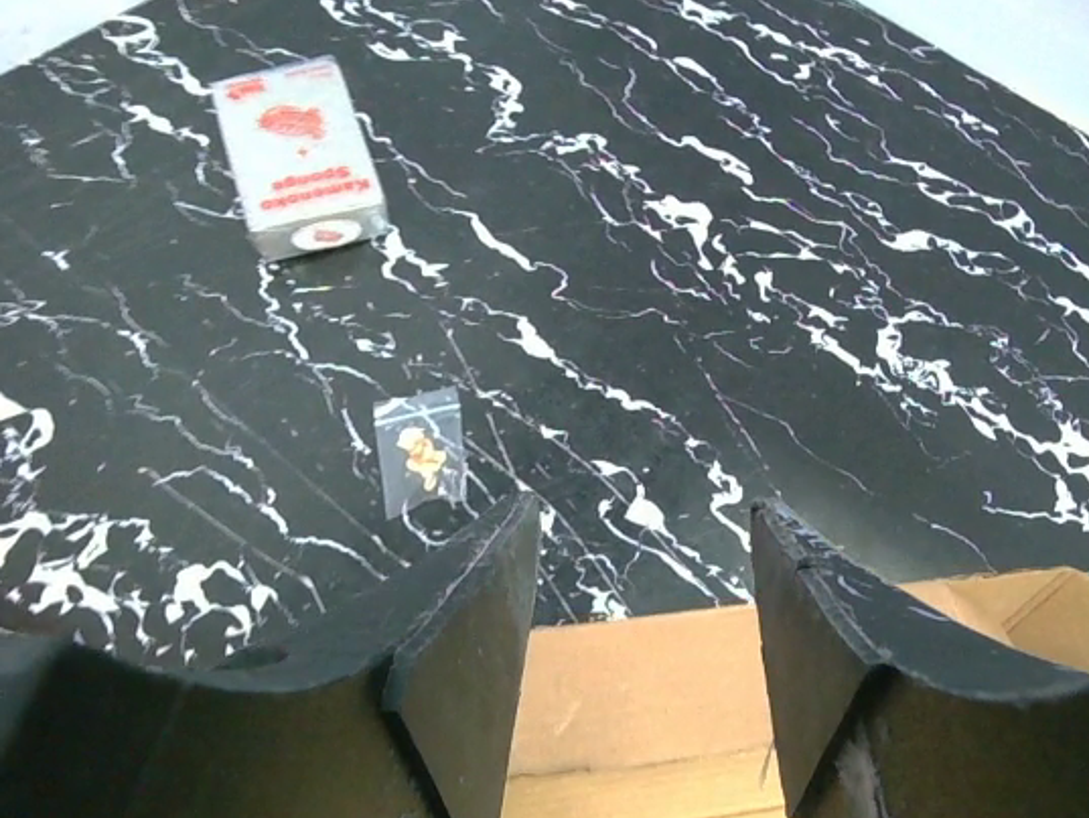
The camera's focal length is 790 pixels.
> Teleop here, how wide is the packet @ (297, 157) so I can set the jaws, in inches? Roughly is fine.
3 inches
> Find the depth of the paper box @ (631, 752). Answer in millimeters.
235 millimeters
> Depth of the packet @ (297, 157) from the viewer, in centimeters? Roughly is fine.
41 centimeters
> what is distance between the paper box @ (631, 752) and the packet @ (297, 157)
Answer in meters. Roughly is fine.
0.35 meters
